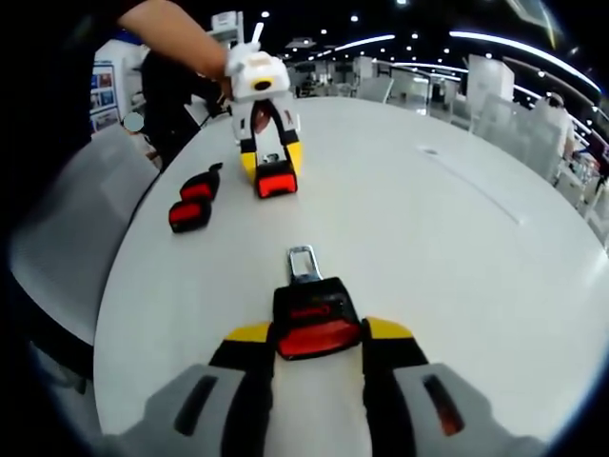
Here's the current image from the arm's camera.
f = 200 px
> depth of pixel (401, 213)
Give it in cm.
20.9cm
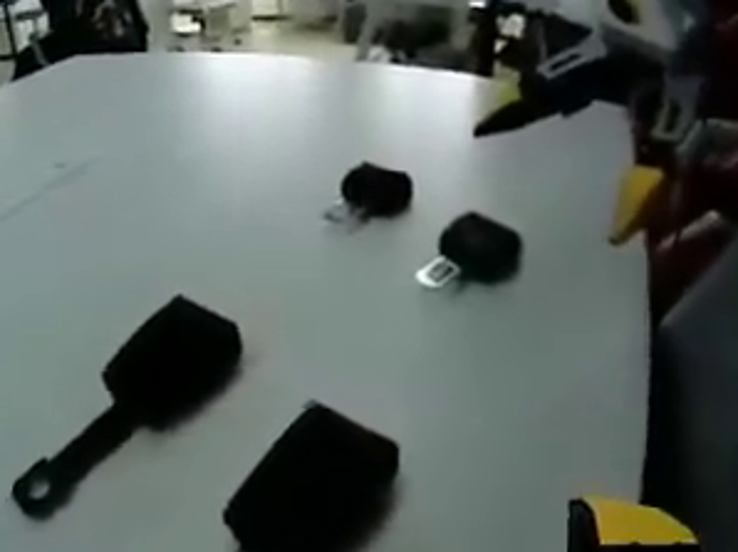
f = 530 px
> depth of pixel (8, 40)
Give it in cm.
276.8cm
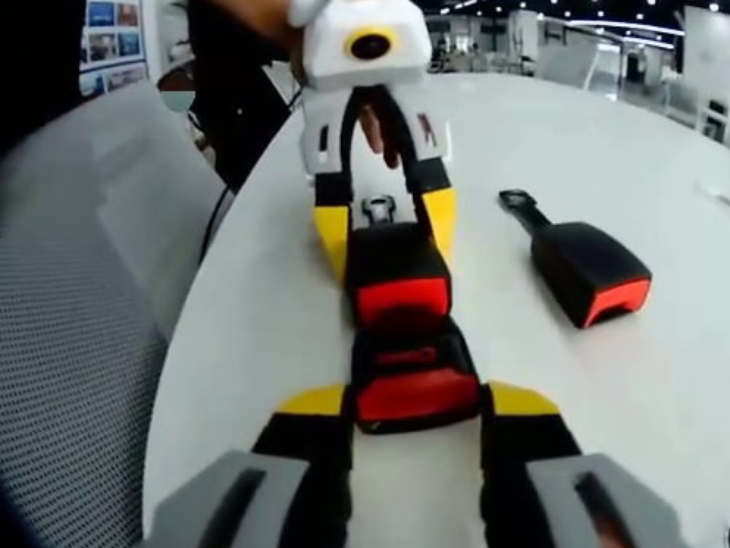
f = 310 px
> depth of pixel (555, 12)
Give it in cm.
343.1cm
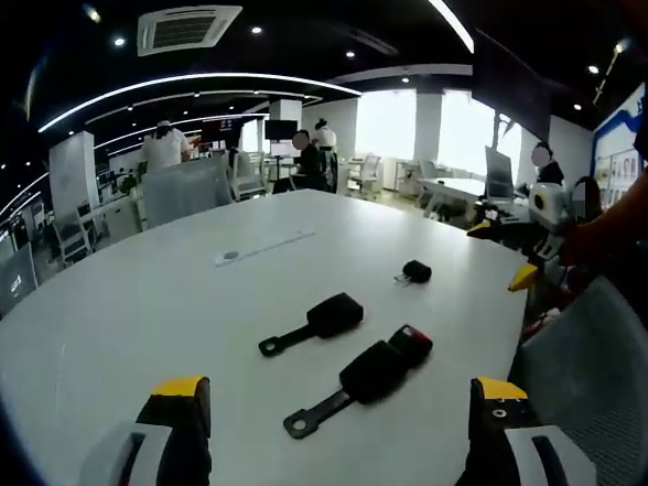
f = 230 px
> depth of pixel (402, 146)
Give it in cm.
431.7cm
